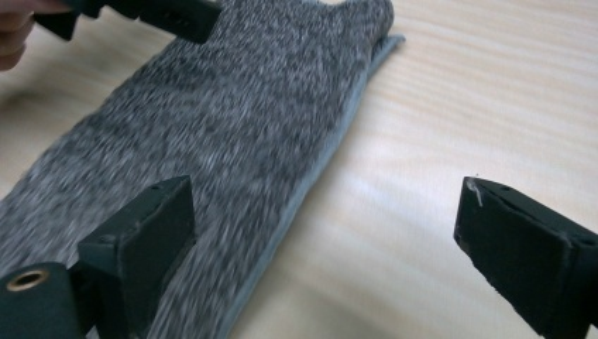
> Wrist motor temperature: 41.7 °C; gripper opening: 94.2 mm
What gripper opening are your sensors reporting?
94.2 mm
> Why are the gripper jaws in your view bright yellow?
The gripper jaws aren't yellow; they are black.
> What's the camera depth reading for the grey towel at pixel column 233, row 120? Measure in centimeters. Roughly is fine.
I'd estimate 17 cm.
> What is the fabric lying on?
The fabric is lying on a light wooden surface.
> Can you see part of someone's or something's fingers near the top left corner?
Yes, at the left edge.
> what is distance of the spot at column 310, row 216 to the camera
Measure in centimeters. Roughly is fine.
Looks like 15 cm.
